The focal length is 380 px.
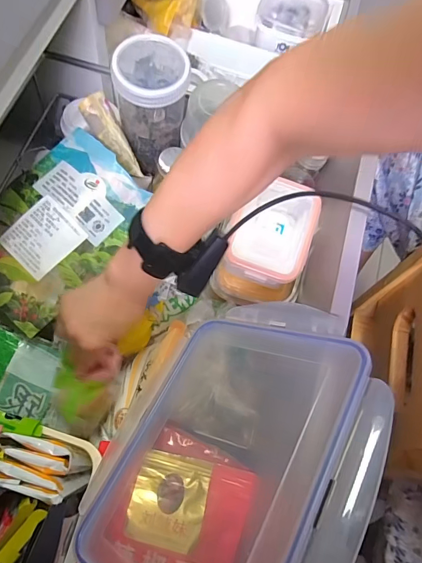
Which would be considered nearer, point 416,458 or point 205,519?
point 416,458

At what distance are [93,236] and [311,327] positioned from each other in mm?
308

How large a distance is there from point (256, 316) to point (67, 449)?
0.231 metres

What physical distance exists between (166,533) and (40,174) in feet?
1.536

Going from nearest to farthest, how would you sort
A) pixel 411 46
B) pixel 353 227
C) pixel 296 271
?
pixel 411 46
pixel 353 227
pixel 296 271

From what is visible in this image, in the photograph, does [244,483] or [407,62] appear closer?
[407,62]

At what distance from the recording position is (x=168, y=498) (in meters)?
0.355

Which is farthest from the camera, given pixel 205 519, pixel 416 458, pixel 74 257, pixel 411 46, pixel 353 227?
pixel 74 257

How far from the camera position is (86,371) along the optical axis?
0.440 meters

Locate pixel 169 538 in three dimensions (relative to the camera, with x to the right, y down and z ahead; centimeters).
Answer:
(-4.0, 24.9, 33.4)

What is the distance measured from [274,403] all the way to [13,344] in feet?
1.094

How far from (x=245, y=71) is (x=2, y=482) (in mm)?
752

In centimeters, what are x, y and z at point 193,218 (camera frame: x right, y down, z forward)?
(-1.6, -5.0, 33.0)

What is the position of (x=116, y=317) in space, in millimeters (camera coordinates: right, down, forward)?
(-100, 39, 389)

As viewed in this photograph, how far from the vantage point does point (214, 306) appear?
0.465 m

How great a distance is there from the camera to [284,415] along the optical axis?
0.421 m

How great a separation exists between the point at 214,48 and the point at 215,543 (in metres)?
0.807

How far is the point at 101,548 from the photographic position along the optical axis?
271 mm

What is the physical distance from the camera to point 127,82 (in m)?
0.499

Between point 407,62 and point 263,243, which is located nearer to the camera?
point 407,62

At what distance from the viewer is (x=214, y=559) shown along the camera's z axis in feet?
1.100

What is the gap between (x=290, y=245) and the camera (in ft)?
1.498

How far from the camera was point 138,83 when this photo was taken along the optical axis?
19.84 inches
